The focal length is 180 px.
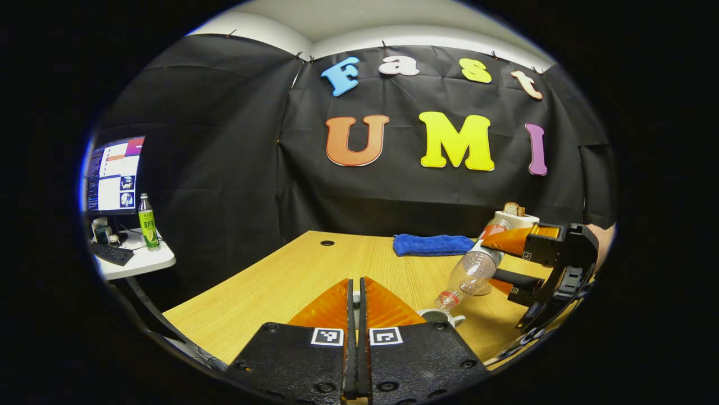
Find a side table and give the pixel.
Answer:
[143,261]

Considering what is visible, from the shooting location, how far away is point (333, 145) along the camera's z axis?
2.635 ft

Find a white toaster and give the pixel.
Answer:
[515, 219]

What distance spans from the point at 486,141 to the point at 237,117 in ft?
3.694

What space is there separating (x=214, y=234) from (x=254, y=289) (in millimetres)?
488

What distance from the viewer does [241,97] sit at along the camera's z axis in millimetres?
577

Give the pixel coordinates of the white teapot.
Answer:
(444, 316)

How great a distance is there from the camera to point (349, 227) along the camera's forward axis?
800mm

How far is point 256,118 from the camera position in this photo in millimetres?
692

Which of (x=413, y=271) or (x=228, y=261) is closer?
(x=413, y=271)

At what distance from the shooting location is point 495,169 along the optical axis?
0.589 m

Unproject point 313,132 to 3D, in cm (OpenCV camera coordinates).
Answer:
(-22.8, -41.9, 82.5)

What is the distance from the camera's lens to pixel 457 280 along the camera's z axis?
18.6cm

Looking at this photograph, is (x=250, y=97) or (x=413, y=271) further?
(x=250, y=97)

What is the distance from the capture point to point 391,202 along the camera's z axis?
720 millimetres

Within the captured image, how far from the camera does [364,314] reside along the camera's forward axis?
9.2 centimetres

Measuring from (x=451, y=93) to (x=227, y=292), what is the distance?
114.8cm

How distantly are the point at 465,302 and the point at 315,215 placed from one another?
2.456 ft

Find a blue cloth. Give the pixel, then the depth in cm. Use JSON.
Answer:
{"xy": [432, 244], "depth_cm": 57.5}

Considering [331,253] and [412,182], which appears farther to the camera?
[412,182]

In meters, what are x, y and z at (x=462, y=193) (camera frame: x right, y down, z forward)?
(0.424, -0.055, 0.639)

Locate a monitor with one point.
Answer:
[115,174]
